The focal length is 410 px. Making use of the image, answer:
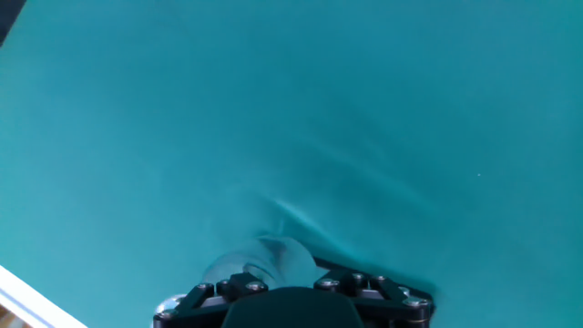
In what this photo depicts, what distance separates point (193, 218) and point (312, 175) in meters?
0.14

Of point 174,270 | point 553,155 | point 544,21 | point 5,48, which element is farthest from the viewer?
point 174,270

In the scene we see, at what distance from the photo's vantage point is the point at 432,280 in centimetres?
41.8

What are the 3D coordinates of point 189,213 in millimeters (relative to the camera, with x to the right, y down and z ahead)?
(-109, 46, 429)

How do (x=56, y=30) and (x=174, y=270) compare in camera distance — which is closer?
(x=56, y=30)

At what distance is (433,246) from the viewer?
1.329 feet

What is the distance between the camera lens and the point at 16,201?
1.478 feet

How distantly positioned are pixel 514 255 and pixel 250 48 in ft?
1.04

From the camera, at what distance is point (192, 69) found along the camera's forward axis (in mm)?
375

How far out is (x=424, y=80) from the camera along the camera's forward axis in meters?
0.35

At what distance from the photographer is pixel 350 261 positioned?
42.2cm

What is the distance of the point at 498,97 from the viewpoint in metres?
0.35

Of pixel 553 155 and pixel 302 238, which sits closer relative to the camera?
pixel 553 155

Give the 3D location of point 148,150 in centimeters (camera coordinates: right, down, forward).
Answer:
(-14.6, -1.9, 41.0)

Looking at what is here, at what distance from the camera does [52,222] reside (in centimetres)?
45.5

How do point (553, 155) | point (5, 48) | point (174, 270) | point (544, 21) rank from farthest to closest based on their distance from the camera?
point (174, 270)
point (5, 48)
point (553, 155)
point (544, 21)

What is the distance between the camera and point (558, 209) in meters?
0.38

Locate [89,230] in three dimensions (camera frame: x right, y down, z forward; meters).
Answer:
(-0.225, 0.066, 0.452)

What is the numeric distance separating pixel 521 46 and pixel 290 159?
0.712 feet

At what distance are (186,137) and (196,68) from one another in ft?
0.22

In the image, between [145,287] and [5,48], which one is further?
[145,287]

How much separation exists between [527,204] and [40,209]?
49.7 cm

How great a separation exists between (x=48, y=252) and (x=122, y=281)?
0.295ft
